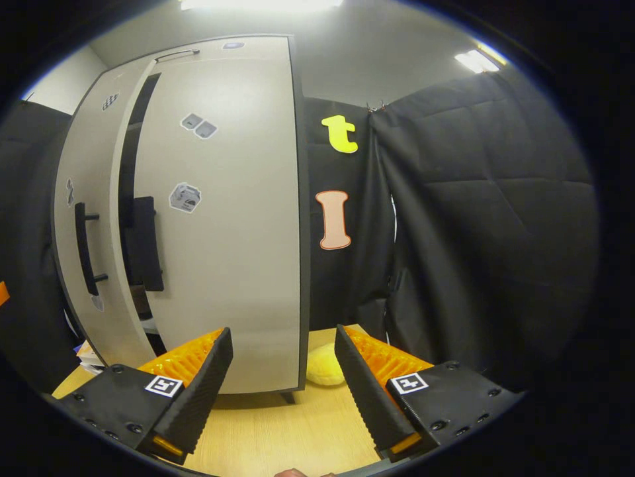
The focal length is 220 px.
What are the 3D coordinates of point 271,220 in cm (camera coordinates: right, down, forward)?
(-6.4, -2.8, 29.1)

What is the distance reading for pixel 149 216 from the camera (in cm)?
20.3

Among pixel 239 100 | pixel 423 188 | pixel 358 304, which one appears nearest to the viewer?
pixel 239 100

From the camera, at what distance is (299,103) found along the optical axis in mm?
281

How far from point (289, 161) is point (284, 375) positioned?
0.453 m

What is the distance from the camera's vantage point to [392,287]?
989 mm

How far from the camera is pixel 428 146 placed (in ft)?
2.379

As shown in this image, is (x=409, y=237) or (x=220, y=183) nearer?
(x=220, y=183)

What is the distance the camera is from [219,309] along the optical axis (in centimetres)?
27.7

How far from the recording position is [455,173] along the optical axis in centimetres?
63.7

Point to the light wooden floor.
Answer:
(281, 430)

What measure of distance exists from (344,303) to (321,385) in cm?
56.3

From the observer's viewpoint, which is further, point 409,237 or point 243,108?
point 409,237

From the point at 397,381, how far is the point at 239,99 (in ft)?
1.264

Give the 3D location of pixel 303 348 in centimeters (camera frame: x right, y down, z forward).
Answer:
(-1.8, 23.6, 35.0)

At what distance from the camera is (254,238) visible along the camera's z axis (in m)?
0.284

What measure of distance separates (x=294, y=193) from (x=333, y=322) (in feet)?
3.038

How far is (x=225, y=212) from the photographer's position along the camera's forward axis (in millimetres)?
261
